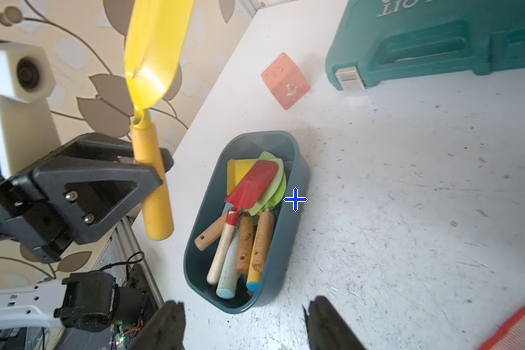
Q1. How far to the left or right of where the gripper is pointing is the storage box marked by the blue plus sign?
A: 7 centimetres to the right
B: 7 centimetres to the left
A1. A: 7 centimetres to the right

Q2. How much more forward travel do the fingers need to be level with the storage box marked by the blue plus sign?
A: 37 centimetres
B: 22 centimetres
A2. B: 22 centimetres

